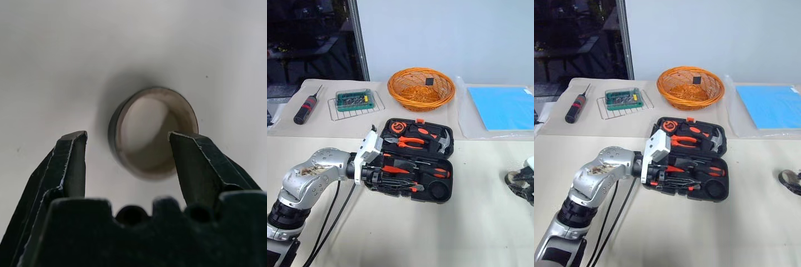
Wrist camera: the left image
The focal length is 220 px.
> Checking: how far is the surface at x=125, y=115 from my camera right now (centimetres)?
Looks like 12.1 cm.
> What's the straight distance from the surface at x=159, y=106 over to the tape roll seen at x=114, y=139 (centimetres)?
Best guess: 3.7 cm.
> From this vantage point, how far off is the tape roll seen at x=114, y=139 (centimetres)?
About 11.7 cm.
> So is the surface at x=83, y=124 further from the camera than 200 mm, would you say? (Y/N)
N.
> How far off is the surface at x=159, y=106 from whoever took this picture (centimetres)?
13.5 cm.
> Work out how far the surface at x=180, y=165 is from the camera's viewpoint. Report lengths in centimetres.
The surface at x=180, y=165 sits about 10.2 cm away.
